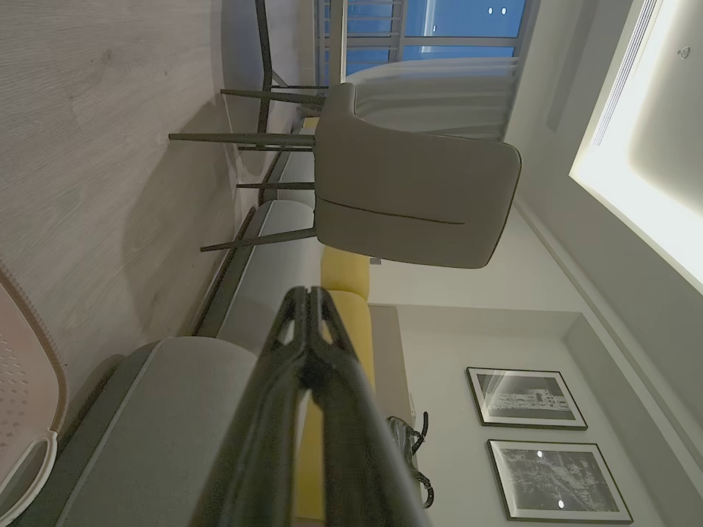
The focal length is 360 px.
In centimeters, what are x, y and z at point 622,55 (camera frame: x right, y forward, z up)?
(180.0, 241.8, 138.2)

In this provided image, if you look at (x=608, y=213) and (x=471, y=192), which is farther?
(x=608, y=213)

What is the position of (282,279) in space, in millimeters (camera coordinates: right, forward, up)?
(-254, 1280, -57)

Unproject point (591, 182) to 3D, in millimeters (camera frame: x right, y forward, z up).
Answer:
(1779, 2783, 609)

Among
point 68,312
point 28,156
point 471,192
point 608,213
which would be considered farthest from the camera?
point 608,213

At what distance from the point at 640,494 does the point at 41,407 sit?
270.1 centimetres

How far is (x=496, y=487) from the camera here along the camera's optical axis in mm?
1987

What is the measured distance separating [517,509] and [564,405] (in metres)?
0.773

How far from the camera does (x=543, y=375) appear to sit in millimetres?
2536

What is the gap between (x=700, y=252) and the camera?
78.72 inches

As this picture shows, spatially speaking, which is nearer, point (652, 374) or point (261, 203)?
point (261, 203)

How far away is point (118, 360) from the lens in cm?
73.4

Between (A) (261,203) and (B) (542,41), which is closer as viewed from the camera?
(A) (261,203)

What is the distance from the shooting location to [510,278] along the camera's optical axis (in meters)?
2.920

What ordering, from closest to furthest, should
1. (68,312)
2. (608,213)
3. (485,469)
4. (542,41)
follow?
(68,312)
(485,469)
(608,213)
(542,41)

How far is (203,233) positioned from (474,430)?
6.437 ft

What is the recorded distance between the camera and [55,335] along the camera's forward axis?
559 mm

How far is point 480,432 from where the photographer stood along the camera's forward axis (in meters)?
2.221

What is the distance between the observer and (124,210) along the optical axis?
0.732 meters

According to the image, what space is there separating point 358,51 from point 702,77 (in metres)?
2.432

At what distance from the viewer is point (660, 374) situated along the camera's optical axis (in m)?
2.272

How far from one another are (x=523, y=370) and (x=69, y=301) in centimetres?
267.2

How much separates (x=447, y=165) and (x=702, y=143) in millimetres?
2006
